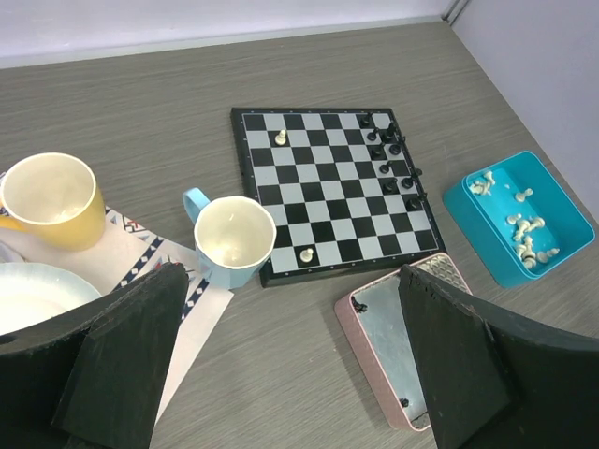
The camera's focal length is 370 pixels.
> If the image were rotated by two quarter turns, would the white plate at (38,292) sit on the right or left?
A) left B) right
B)
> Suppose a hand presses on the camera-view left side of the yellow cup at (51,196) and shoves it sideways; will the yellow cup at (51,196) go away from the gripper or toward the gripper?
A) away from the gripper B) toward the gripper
B)
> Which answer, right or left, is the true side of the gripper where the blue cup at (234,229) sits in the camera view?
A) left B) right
A)
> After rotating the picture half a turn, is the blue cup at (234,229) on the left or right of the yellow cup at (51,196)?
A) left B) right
A)
